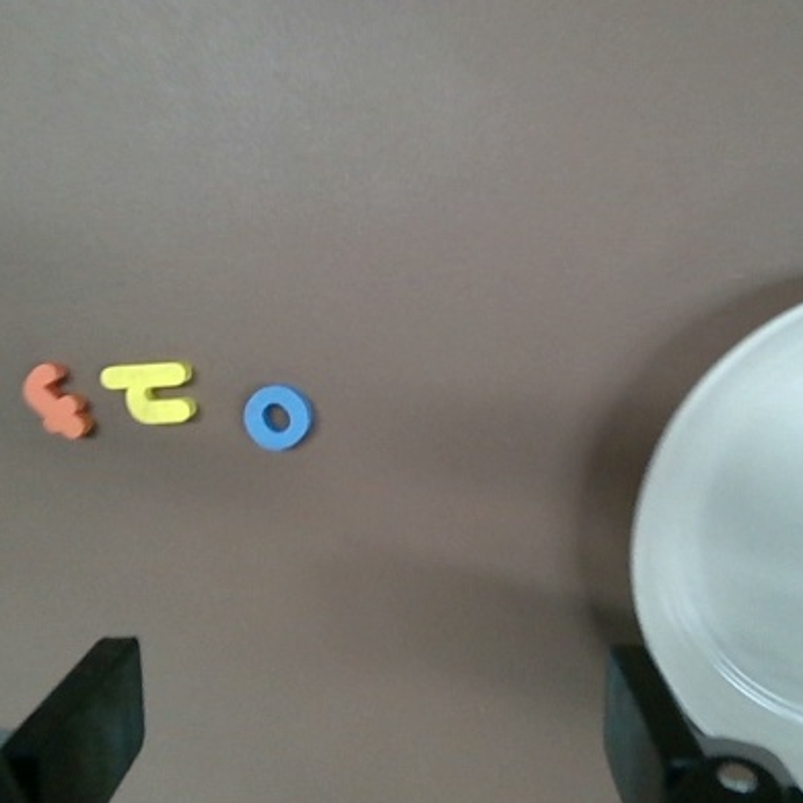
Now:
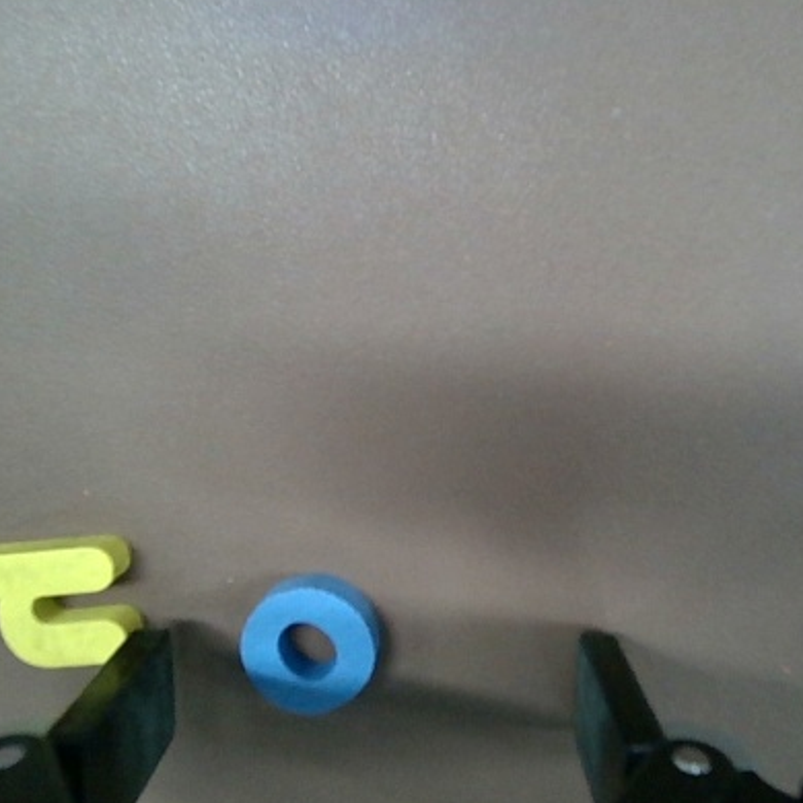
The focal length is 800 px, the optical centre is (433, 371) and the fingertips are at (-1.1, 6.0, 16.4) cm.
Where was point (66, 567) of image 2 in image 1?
[162, 372]
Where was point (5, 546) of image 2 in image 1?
[132, 362]
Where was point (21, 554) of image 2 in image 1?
[140, 366]
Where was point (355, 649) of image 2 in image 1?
[298, 417]
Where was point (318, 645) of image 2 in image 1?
[281, 416]
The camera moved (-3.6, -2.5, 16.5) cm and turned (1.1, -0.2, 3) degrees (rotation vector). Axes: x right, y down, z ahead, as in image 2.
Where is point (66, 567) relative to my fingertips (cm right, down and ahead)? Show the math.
In image 1: (162, 372)
Lens distortion: small
With the camera's turn undone = (162, 372) rotated by (-1.1, 0.2, -3) degrees = (166, 401)
Disparity in y = 401 - 567 = -166 px
Pixels from centre = 401 - 371 = 30 px
Depth = (focal length * move down - pixels from centre * move ahead) / disparity = (800 * (-2.5) - 30 * 16.5) / (-166) = (-2000 - 495) / (-166) = -2495 / (-166) = 15.0 cm
Right of the camera = (x - centre x) * depth / focal length = (66 - 433) * 15.0 / 800 = -6.9 cm
Down from the camera = (y - centre y) * depth / focal length = (567 - 371) * 15.0 / 800 = 3.7 cm
Offset = (right, down, depth) - fingertips = (-6.9, 3.7, 15.0) - (-1.1, 6.0, 16.4) = (-5.8, -2.3, -1.4) cm
Between the fingers? no
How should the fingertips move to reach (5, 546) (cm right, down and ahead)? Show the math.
In image 1: (132, 362)
Lens distortion: small
With the camera's turn undone = (132, 362) rotated by (-1.1, 0.2, -3) degrees = (135, 393)
Disparity in y = 393 - 546 = -153 px
Pixels from centre = 393 - 371 = 22 px
Depth = (focal length * move down - pixels from centre * move ahead) / disparity = (800 * (-2.5) - 22 * 16.5) / (-153) = (-2000 - 363) / (-153) = -2363 / (-153) = 15.4 cm
Right of the camera = (x - centre x) * depth / focal length = (5 - 433) * 15.4 / 800 = -8.2 cm
Down from the camera = (y - centre y) * depth / focal length = (546 - 371) * 15.4 / 800 = 3.4 cm
Offset = (right, down, depth) - fingertips = (-8.2, 3.4, 15.4) - (-1.1, 6.0, 16.4) = (-7.1, -2.6, -1.0) cm
Between the fingers? no
